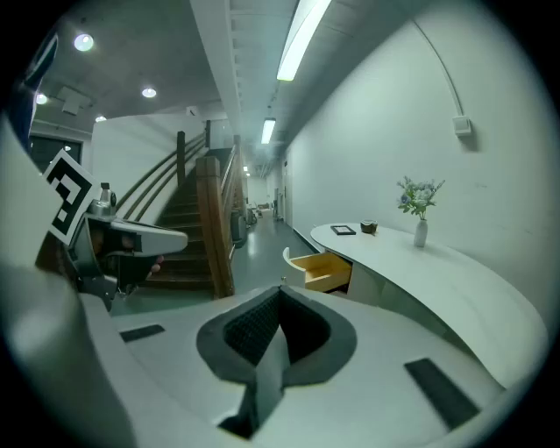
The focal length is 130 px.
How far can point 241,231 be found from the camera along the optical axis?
8.048 feet

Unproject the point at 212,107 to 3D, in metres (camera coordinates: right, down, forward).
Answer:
(-1.921, -3.321, 2.784)

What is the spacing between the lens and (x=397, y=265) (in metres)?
0.363

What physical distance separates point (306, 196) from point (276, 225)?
180.8 centimetres

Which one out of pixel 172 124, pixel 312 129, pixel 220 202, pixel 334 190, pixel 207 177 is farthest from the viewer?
pixel 172 124

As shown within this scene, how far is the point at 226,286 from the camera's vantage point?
44.14 inches

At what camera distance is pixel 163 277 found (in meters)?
1.204

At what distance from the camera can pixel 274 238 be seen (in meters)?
2.831

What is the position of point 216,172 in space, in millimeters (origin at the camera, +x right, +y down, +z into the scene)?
(-482, -390, 903)

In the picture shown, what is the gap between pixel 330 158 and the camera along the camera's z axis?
141.3 cm

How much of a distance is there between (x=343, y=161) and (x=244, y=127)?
101.28 inches

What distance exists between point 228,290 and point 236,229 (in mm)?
1340

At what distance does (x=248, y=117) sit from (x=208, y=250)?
266.4 centimetres

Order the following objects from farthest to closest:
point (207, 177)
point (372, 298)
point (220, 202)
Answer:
point (220, 202) → point (207, 177) → point (372, 298)

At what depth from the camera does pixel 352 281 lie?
1.866 ft

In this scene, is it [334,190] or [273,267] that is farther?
[273,267]

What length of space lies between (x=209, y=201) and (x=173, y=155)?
257.9 centimetres

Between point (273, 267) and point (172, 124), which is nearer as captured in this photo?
point (273, 267)

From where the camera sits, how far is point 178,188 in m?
2.471

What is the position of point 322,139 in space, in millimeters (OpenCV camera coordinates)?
(563, -1102, 1515)

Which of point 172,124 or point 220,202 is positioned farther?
point 172,124

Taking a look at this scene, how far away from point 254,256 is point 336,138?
1976 mm

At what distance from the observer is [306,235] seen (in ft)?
8.034
